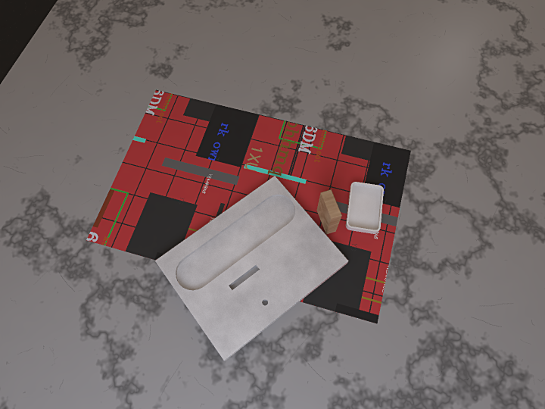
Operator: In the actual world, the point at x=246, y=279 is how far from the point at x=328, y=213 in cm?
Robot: 13.4
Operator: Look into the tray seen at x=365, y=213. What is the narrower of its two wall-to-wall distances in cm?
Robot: 4.0
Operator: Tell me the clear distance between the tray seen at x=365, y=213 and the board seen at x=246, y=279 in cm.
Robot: 3.2
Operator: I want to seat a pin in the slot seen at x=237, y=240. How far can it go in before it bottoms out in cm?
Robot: 0.6
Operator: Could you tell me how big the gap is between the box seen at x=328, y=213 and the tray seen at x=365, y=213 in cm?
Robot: 1.5
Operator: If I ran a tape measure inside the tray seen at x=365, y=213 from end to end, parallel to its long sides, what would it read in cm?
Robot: 6.3
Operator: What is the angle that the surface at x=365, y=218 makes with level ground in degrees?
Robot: 0
